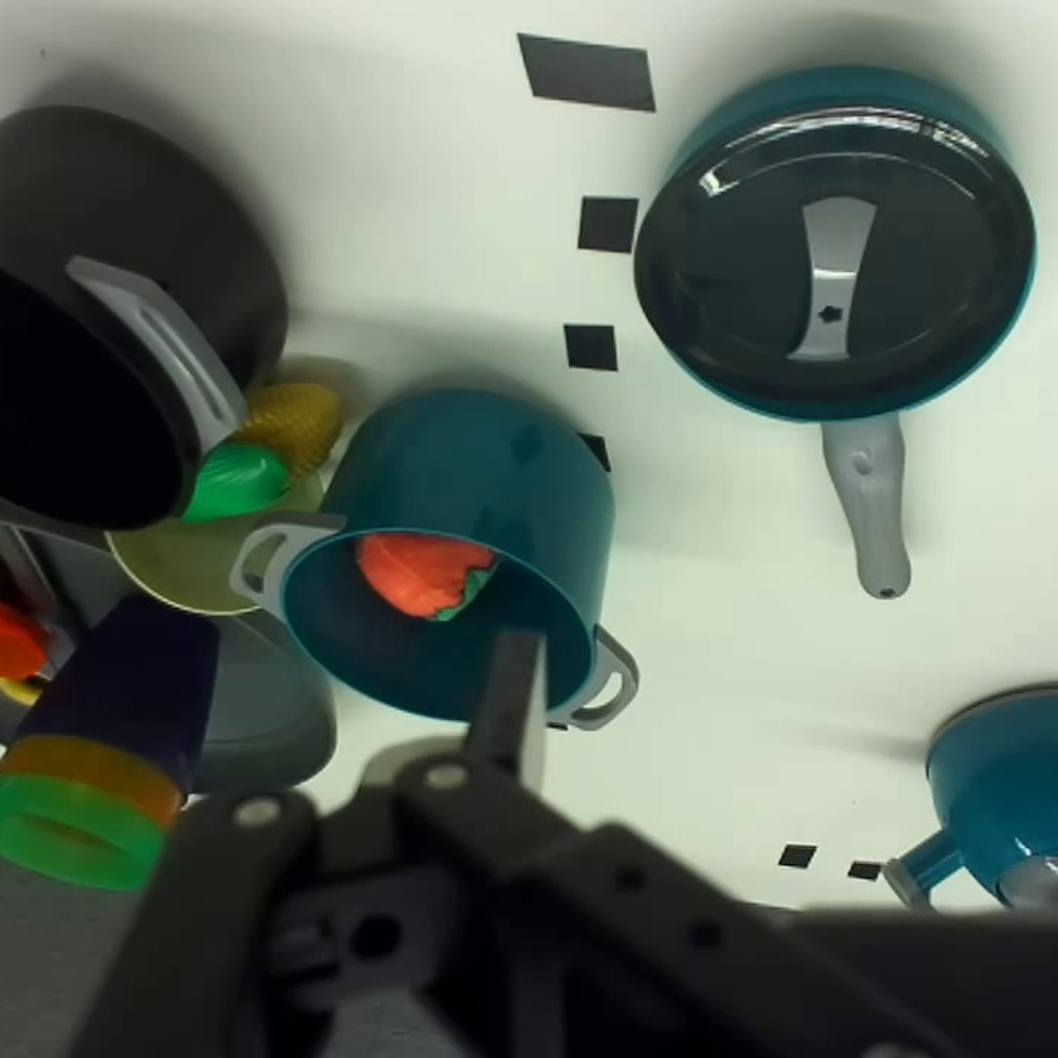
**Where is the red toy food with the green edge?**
It is inside the teal pot with two grey handles.

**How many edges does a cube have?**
Twelve

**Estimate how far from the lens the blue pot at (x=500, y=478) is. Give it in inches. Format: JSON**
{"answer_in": 14.4}

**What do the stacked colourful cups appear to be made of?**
Plastic

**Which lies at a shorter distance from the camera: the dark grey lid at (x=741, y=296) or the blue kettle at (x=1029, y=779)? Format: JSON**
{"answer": "dark grey lid"}

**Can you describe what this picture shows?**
A robot gripper is over a pale surface with toy cookware on it, including teal and black pots, a lidded pan, stacked cups and some play food.

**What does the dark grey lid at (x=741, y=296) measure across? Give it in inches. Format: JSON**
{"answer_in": 4.4}

